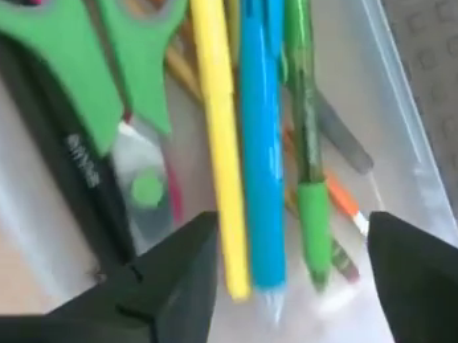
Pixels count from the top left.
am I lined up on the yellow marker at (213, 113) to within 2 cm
no
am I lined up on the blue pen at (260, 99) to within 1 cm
no
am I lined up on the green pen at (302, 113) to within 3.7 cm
yes
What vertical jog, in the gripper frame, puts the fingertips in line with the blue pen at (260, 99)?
0.8 in up
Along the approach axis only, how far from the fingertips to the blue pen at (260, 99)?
2.0 in
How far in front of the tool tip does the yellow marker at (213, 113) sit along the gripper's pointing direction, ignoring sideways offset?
1.9 in
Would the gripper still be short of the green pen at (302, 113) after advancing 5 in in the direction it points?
no
